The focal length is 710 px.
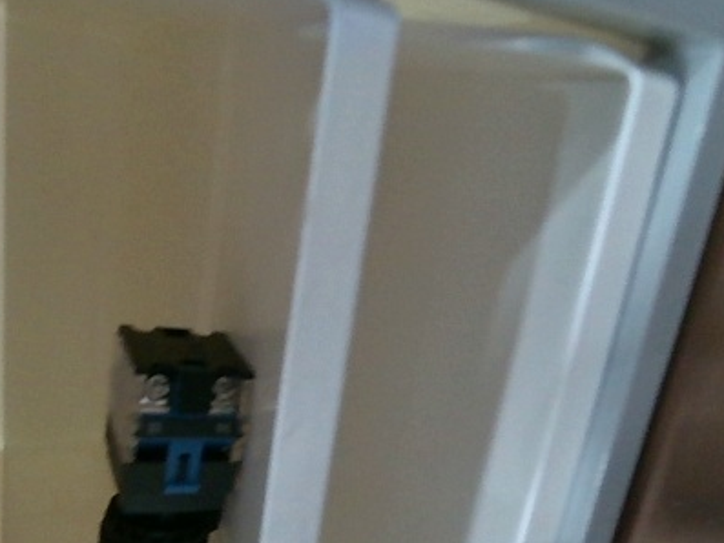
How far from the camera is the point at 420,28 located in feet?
0.51

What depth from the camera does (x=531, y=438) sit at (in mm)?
170

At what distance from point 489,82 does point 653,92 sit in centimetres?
5.7

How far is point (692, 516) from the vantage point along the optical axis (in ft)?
0.52

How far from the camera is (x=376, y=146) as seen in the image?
0.408ft

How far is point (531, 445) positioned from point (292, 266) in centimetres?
8.0

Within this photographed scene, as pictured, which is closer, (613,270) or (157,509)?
(613,270)

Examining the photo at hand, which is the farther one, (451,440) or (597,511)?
(451,440)

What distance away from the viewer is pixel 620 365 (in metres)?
0.16

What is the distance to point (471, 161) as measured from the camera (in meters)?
0.20

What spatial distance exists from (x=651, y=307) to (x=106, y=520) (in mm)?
149

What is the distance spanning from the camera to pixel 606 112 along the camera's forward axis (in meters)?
0.15

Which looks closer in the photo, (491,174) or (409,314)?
(491,174)

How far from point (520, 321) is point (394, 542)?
0.326 feet

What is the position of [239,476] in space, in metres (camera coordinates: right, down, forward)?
(-0.031, 0.053, 0.179)

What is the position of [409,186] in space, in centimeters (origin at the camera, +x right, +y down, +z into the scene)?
(1.6, -2.7, 23.4)

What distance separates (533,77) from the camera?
17.6cm

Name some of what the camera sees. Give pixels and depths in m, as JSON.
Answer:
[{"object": "green-capped button", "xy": [170, 438], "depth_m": 0.172}]
